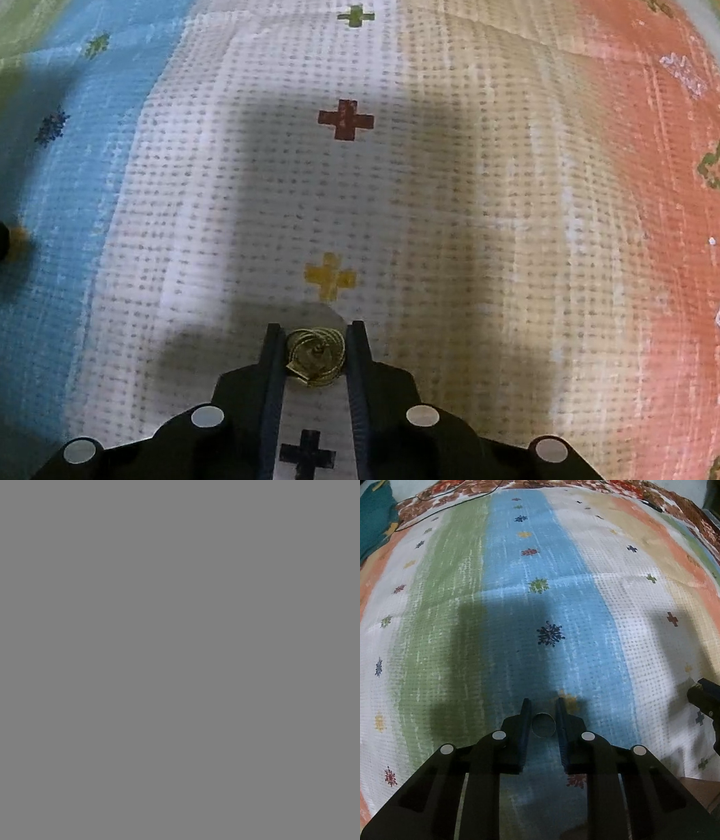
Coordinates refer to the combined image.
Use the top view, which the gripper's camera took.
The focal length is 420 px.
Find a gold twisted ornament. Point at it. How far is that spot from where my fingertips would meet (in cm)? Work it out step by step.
Where the fingertips would meet: at (325, 354), depth ≈ 12.9 cm
Gold twisted ornament: at (316, 355), depth ≈ 12.0 cm
Ahead = object depth - fingertip depth = 12.0 - 12.9 = -0.9 cm
Right of the fingertips ≈ -0.2 cm
Down from the fingertips ≈ -0.2 cm
Total distance = sqrt(ahead^2 + right^2 + down^2) = sqrt((-0.9)^2 + (-0.2)^2 + (-0.2)^2) = 0.9 cm
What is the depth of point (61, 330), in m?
0.133
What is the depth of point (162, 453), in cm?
6.5
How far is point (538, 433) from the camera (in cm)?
10.6
